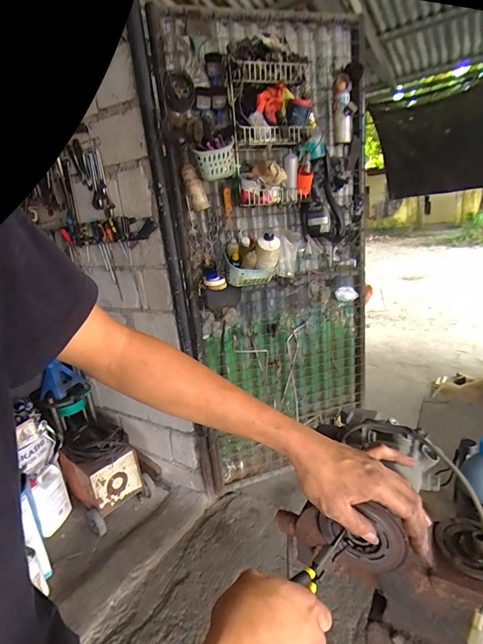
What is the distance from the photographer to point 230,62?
125.0 cm

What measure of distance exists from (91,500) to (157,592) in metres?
0.531

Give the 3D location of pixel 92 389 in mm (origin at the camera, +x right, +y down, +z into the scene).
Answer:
(-842, 380, 2012)

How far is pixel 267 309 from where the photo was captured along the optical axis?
165.5 cm

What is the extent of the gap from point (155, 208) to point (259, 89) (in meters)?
0.579

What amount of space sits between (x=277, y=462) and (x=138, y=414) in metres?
0.787

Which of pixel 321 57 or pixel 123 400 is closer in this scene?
pixel 321 57

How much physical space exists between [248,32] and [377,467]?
1.455 metres

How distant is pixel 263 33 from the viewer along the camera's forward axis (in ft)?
3.964

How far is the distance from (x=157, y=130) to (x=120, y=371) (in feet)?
3.936

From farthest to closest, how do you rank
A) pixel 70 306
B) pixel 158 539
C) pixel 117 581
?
pixel 158 539
pixel 117 581
pixel 70 306

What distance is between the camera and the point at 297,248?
1.615m

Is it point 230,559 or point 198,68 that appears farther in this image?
point 230,559

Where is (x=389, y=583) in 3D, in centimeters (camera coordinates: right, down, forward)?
(21.0, 37.1, 50.6)

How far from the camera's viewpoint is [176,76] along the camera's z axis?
1271 millimetres

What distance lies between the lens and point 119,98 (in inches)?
53.59

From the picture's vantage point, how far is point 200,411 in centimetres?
42.5

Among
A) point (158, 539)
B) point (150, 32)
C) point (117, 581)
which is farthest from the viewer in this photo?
point (158, 539)

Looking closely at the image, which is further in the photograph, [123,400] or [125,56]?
[123,400]

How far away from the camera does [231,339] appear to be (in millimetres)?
1624

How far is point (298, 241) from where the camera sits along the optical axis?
1.601m

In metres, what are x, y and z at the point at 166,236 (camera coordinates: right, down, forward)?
(-0.309, -0.350, 1.460)

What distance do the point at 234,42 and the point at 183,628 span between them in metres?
2.064
